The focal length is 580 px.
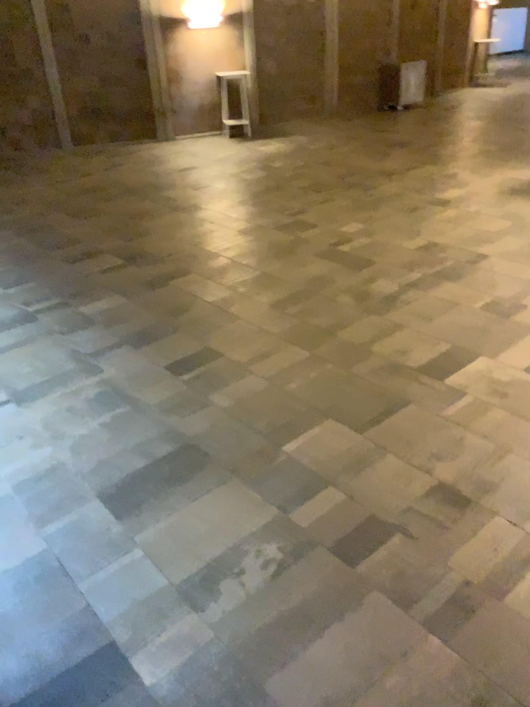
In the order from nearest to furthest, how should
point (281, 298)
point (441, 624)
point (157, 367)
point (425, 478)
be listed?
point (441, 624) < point (425, 478) < point (157, 367) < point (281, 298)

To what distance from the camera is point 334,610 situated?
2277 millimetres

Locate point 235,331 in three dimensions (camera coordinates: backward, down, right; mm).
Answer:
(-4395, -108, -220)

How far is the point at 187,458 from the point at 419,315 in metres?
2.24

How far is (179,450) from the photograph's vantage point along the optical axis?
10.5 feet

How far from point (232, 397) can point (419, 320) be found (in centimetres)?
165

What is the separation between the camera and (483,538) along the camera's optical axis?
100 inches

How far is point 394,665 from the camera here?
2.06 meters

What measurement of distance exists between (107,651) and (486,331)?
10.5 ft

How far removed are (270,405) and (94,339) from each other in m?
1.64

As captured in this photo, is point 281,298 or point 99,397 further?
point 281,298

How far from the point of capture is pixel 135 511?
2.81m

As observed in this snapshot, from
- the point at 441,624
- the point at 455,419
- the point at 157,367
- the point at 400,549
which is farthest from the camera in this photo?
the point at 157,367

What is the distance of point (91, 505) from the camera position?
286 cm

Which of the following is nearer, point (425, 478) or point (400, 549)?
point (400, 549)

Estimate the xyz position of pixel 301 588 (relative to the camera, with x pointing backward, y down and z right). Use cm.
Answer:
(-238, 99, 15)

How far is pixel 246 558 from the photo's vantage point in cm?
253

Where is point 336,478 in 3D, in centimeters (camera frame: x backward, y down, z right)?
(-294, 67, 37)

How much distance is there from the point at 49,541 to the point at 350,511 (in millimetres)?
1393

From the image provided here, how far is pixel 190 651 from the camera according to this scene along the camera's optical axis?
2.16m

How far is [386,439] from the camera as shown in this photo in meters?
3.19

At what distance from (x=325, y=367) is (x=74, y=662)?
2298mm

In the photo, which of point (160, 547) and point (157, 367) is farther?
point (157, 367)
